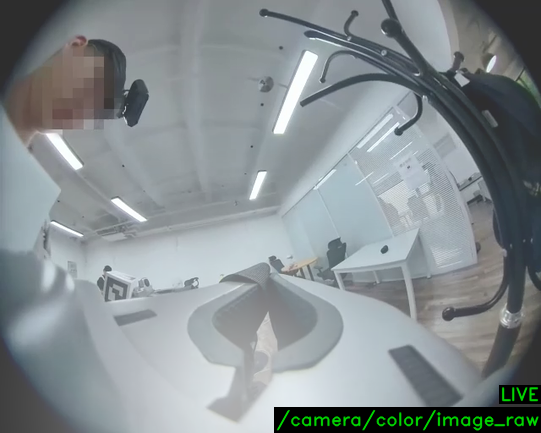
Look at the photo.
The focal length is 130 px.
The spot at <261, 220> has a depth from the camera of 4.75m.
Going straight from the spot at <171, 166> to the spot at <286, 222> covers 3.92m.
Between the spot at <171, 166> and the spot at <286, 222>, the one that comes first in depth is the spot at <171, 166>.
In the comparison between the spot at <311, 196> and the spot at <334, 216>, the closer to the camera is the spot at <334, 216>.
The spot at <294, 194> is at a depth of 3.79m.
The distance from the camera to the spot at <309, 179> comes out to 3.08m.
